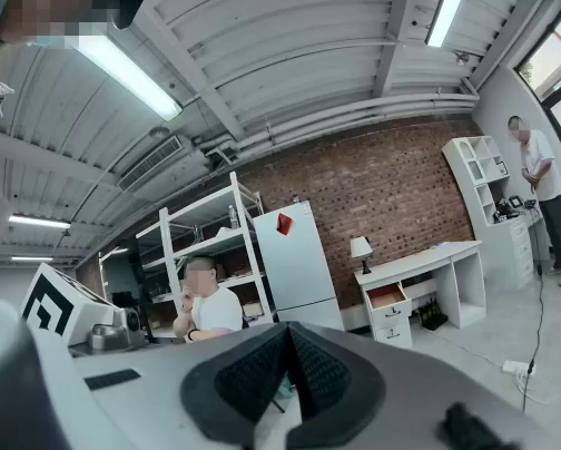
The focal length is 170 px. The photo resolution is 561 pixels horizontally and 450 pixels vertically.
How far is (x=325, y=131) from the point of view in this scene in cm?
200.3

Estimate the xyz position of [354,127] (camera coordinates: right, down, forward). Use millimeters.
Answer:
(1024, -1393, 2096)

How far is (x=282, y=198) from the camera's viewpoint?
2.181m

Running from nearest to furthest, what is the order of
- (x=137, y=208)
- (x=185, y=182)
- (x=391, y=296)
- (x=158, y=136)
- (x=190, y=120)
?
(x=391, y=296) < (x=158, y=136) < (x=190, y=120) < (x=185, y=182) < (x=137, y=208)

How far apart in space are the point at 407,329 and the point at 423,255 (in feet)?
2.441

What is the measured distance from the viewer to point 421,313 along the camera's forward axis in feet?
4.775

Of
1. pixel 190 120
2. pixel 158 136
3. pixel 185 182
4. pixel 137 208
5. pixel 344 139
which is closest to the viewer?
pixel 158 136

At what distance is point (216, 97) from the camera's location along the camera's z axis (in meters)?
1.535

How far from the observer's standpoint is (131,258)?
1.423 meters

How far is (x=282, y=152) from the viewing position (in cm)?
228.8

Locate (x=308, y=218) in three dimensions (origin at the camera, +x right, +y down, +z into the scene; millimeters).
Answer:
(242, -54, 1421)

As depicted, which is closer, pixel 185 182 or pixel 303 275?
pixel 303 275

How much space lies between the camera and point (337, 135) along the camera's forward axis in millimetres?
2135

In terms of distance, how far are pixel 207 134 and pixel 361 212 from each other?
89.54 inches

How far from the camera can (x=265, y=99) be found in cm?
184.3

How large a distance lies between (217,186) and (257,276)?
5.325 feet

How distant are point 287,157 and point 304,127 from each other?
1.514 feet

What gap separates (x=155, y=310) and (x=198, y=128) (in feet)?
9.424

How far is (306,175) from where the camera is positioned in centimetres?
215.0

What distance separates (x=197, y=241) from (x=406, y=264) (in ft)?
8.479

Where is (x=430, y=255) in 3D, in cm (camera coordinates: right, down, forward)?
(143.5, 27.0, 126.0)

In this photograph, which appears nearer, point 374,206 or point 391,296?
point 391,296

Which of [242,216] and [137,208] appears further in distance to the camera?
[137,208]
